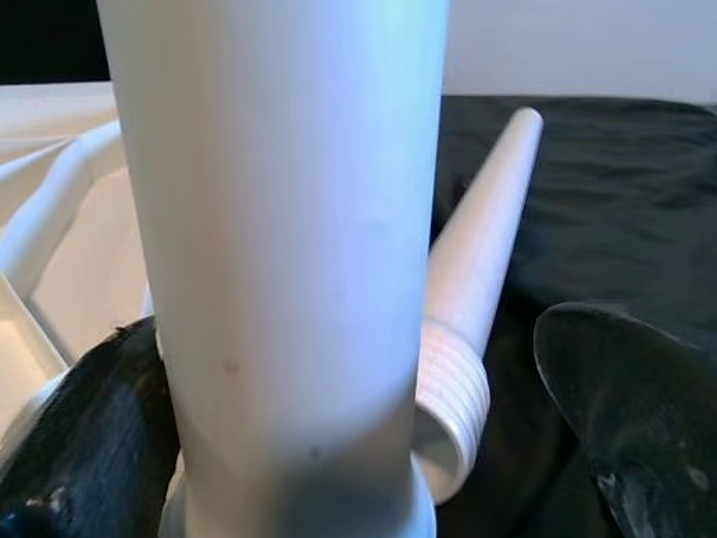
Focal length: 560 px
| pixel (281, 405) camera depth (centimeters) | 6.5 |
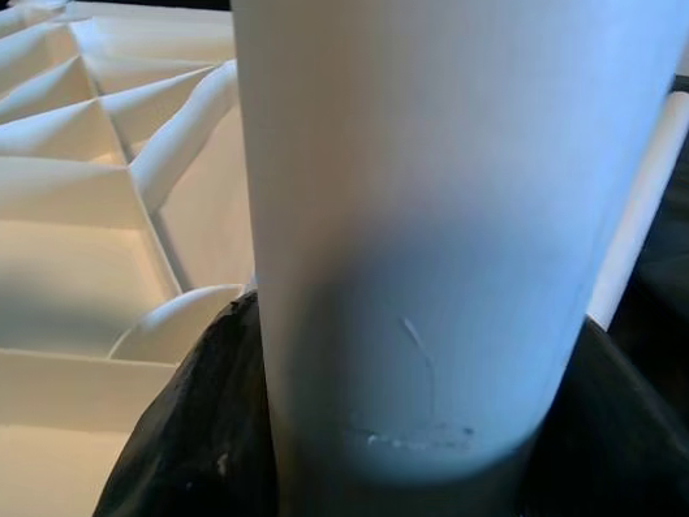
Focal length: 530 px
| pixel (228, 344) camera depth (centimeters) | 6.7 |
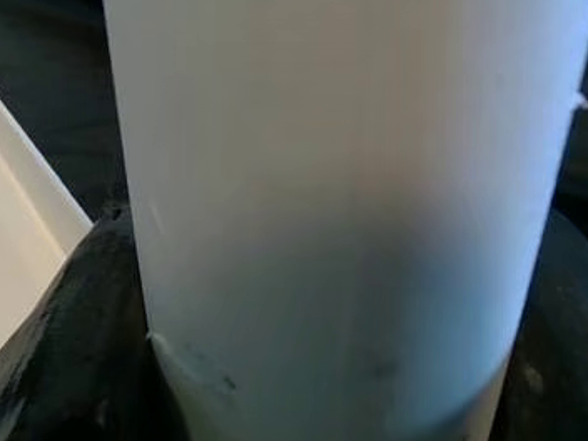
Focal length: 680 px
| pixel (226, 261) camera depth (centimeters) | 5.6 |
